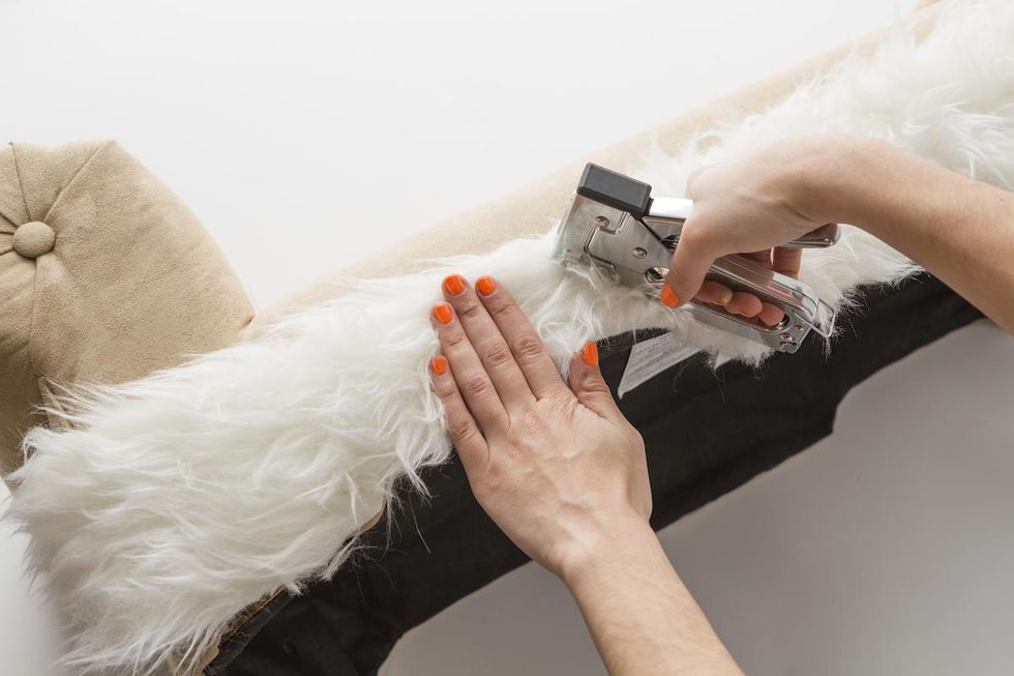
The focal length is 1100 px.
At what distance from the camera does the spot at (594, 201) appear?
24.4 inches
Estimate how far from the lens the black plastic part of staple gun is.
24.3 inches
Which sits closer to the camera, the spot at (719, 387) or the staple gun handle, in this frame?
the staple gun handle
